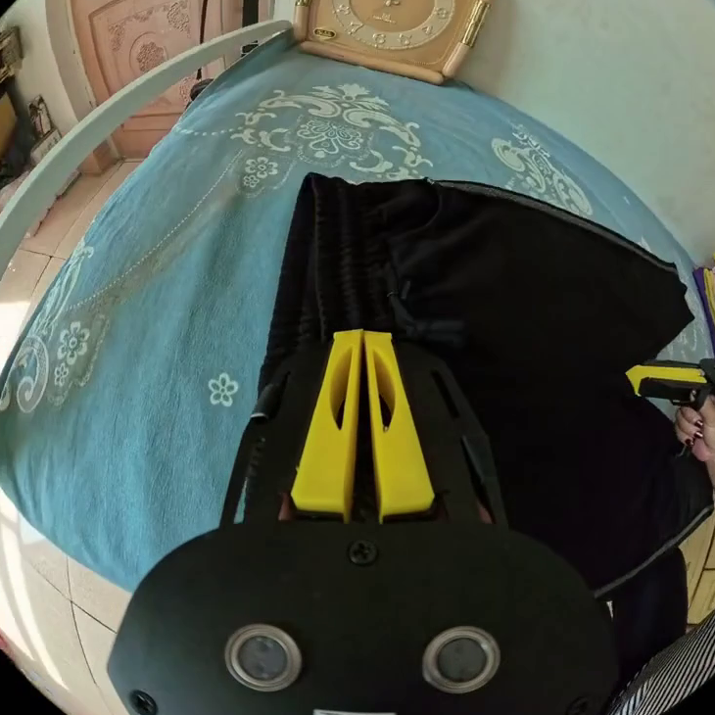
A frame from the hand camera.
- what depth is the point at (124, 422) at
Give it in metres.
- Close to 0.175 m.
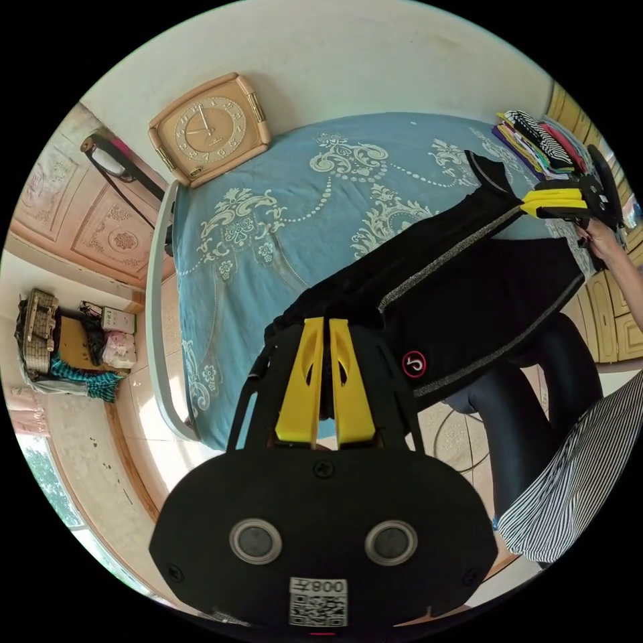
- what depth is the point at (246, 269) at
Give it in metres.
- Close to 0.461 m.
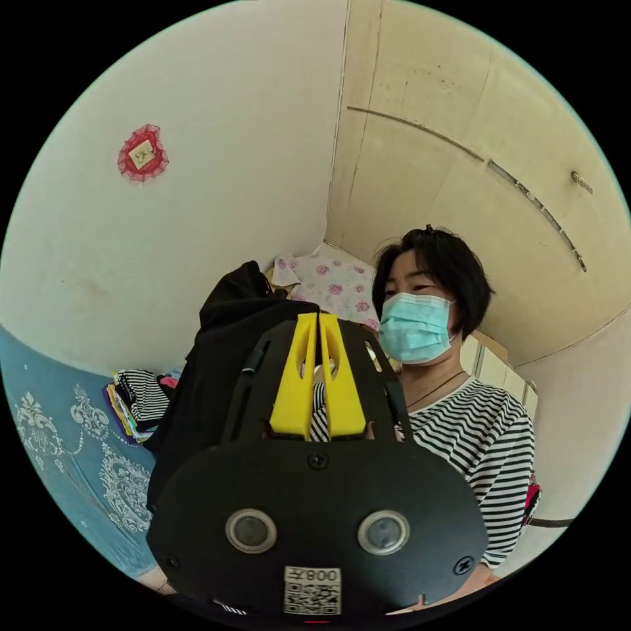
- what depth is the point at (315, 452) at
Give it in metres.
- Close to 0.049 m.
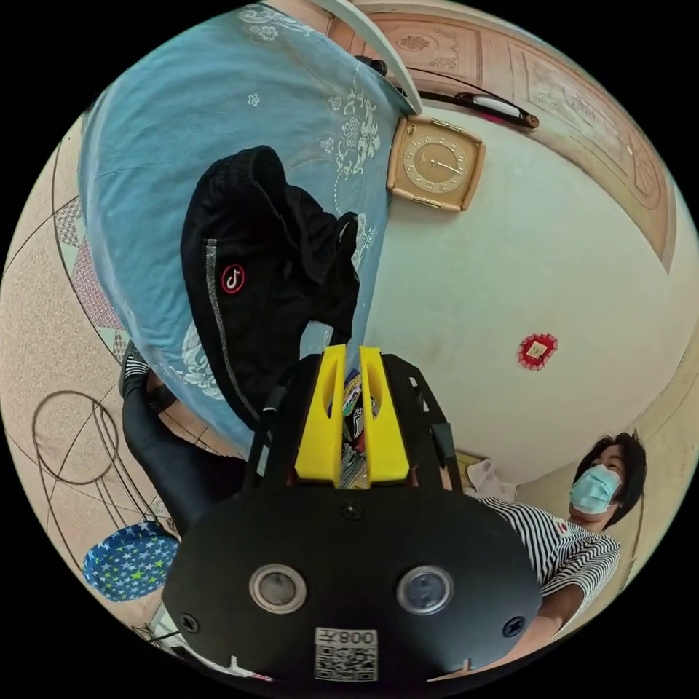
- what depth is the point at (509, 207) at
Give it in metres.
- Close to 0.651 m.
